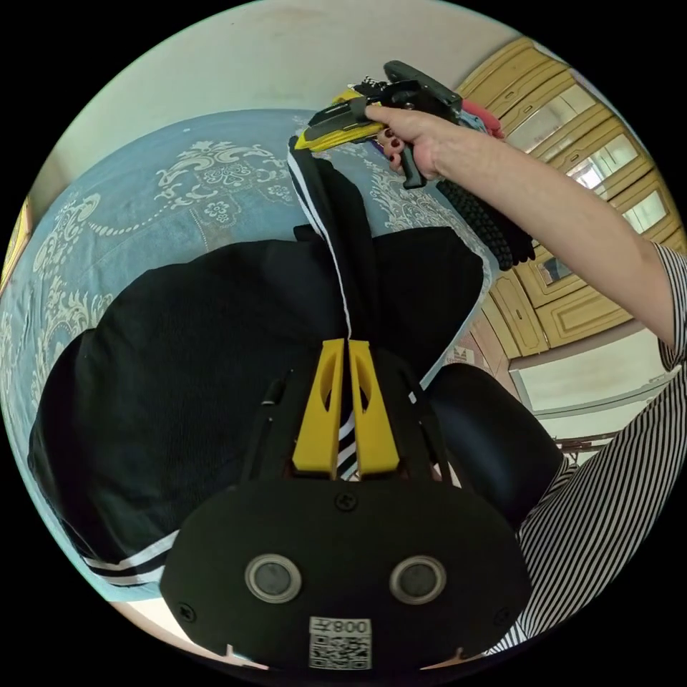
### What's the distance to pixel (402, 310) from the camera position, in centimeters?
Its depth is about 36.6 centimeters.

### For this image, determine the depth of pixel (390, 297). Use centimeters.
Its depth is about 36.3 centimeters.

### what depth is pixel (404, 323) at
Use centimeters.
Estimated at 36.0 centimeters.

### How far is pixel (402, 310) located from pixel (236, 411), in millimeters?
321 millimeters or so.

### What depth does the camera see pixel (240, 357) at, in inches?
About 9.4 inches.

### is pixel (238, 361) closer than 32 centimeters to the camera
Yes

